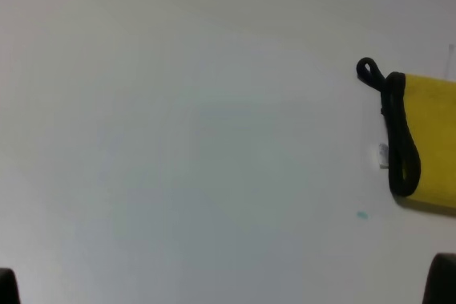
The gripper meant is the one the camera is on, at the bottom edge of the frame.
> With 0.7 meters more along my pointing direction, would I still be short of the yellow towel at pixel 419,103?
No
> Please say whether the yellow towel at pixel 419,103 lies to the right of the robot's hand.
Yes
